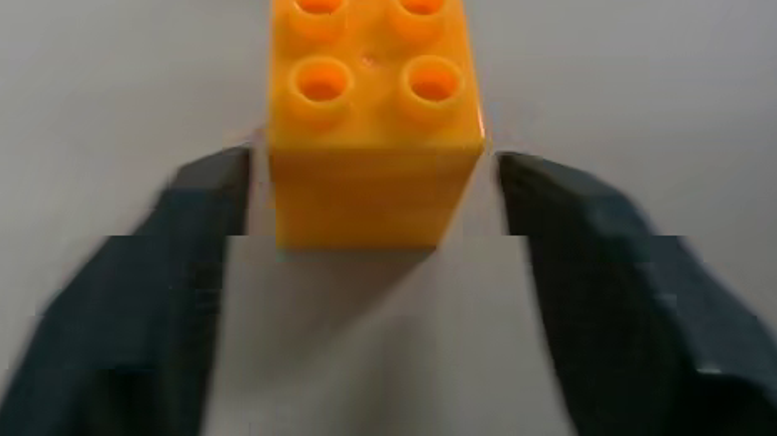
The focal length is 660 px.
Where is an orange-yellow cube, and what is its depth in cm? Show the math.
Location: (375, 132)
Edges: (269, 112), (480, 112)
Size in pixels = 480 − 269 = 211 px
Actual size ≈ 3.2 cm
Depth = focal length × actual size ÷ size in pixels = 660 × 3.2 ÷ 211 = 10.0 cm
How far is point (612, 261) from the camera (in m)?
0.072
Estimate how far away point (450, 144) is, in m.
0.096
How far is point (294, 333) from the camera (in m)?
0.115
